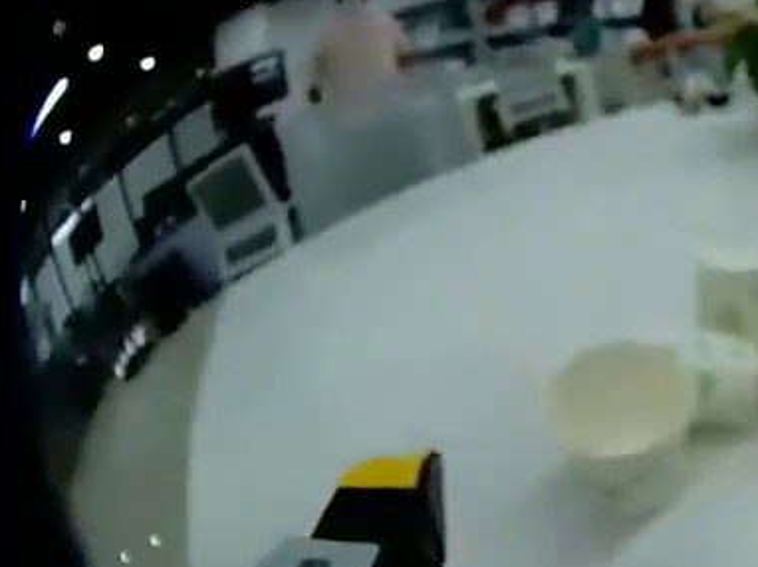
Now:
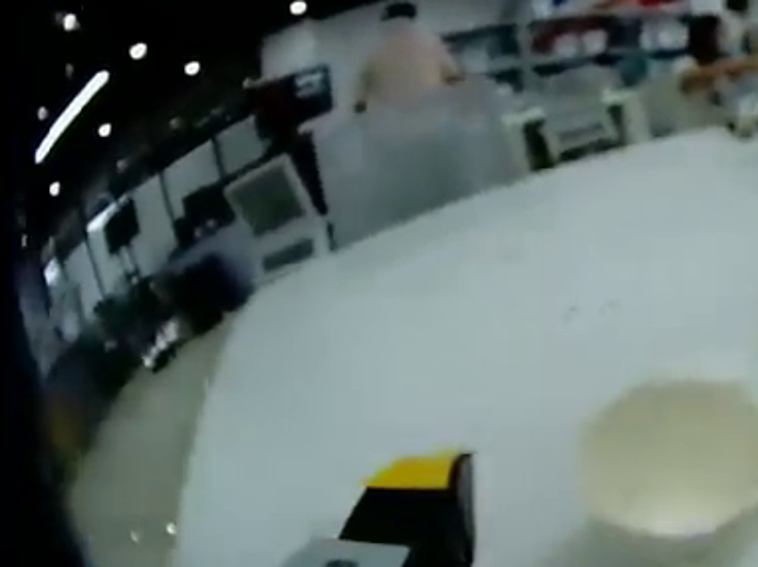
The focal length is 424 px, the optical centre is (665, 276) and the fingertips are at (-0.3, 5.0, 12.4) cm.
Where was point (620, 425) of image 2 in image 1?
[578, 380]
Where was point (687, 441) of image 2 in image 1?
[630, 390]
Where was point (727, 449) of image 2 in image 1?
[660, 395]
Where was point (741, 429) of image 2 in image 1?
[670, 379]
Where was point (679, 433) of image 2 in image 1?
[623, 384]
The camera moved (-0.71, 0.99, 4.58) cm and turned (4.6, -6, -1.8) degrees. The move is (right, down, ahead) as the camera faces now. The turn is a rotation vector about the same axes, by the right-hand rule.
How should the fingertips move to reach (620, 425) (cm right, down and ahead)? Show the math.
Match in image 1: (578, 380)
Lens distortion: too large to triangulate
Estimated depth ~ 15.5 cm
Right of the camera ~ -1.8 cm
Down from the camera ~ 5.7 cm
From the fingertips = (right, down, depth) - fingertips = (-1.8, 5.7, 15.5) - (-0.3, 5.0, 12.4) = (-1.5, 0.7, 3.1) cm
Is that point where the fingertips would close? no
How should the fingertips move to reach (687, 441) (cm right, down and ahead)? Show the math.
Match in image 1: (630, 390)
Lens distortion: too large to triangulate
Estimated depth ~ 14.9 cm
Right of the camera ~ 0.8 cm
Down from the camera ~ 6.1 cm
From the fingertips = (right, down, depth) - fingertips = (0.8, 6.1, 14.9) - (-0.3, 5.0, 12.4) = (1.1, 1.1, 2.5) cm
Is that point where the fingertips would close? no
